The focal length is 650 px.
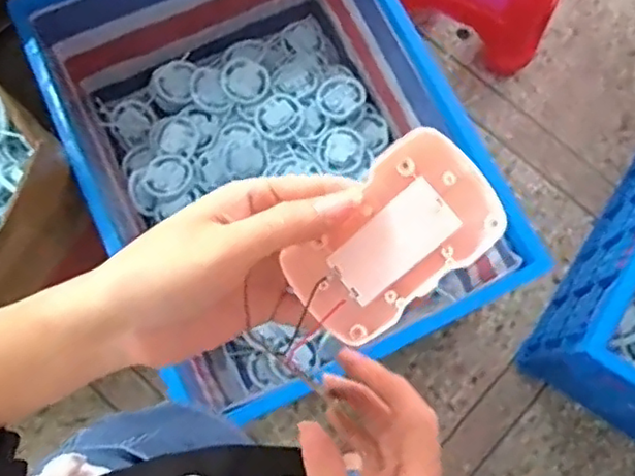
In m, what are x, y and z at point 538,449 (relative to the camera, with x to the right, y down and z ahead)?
(0.467, 0.447, 1.384)

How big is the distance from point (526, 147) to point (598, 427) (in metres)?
0.65

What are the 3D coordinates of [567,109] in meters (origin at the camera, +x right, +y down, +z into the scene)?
(0.589, -0.302, 1.542)

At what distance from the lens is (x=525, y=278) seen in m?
1.03

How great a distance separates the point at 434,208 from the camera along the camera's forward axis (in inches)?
10.31

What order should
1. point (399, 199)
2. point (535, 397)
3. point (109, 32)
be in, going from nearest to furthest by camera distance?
point (399, 199)
point (109, 32)
point (535, 397)

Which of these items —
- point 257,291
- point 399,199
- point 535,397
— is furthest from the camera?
point 535,397

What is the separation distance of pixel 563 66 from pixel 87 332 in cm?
150.9

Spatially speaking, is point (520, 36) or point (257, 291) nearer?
point (257, 291)

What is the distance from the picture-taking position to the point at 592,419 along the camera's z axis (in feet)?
4.64

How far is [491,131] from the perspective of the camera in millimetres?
1595

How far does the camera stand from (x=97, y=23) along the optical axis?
4.031ft

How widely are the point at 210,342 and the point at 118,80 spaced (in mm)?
1247

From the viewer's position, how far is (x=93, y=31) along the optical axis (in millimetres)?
1245

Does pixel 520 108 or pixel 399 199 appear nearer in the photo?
pixel 399 199

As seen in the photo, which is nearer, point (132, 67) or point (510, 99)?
point (132, 67)

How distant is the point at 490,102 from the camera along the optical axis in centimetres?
156.5

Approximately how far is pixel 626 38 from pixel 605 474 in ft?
3.25

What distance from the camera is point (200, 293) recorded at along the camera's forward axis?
0.859ft

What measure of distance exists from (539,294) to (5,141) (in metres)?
1.12

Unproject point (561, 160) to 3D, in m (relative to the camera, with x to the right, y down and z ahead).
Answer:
(0.567, -0.180, 1.521)

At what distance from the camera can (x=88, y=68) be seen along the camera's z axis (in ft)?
4.38

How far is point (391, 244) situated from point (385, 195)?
2.0 centimetres
